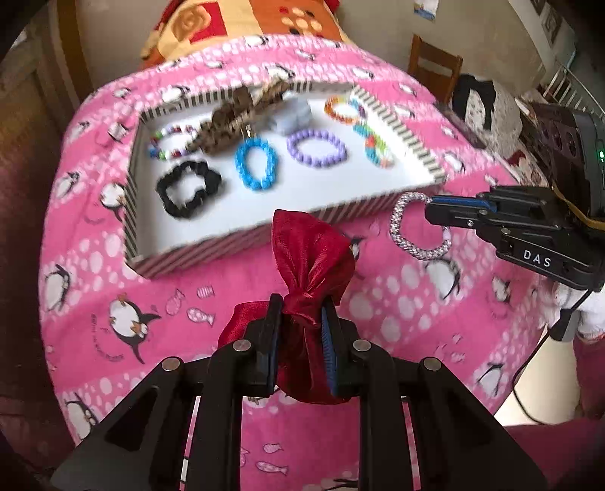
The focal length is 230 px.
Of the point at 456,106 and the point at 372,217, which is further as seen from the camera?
the point at 456,106

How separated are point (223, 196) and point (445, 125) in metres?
0.479

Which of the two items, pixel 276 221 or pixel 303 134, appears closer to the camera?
pixel 276 221

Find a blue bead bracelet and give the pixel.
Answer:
(257,164)

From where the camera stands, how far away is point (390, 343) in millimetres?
172

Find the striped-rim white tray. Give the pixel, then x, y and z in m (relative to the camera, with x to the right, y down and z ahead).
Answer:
[242,238], at (-0.041, -0.007, 0.167)

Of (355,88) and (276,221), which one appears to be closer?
(276,221)

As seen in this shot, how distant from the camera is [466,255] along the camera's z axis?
0.741 feet

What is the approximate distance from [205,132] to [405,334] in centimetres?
26.0

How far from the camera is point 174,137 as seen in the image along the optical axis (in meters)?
0.240

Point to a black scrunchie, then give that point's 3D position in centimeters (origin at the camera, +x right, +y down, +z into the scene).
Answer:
(187,193), at (-10.9, -5.3, 20.5)

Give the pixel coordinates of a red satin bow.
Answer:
(312, 261)

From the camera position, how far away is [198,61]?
1.054 feet

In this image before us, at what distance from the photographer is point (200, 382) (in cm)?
6.5

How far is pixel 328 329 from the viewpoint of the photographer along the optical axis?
93 millimetres

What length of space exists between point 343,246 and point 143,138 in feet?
0.876

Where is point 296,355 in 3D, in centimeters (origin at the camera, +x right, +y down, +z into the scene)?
(-0.1, 5.4, 10.7)

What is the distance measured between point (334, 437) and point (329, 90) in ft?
1.410

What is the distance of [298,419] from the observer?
136 millimetres

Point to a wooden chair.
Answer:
(435, 70)

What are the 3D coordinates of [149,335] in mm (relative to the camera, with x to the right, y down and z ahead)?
(-117, 69, 145)

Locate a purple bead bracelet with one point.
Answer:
(316,147)

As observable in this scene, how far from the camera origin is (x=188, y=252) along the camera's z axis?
0.504 feet
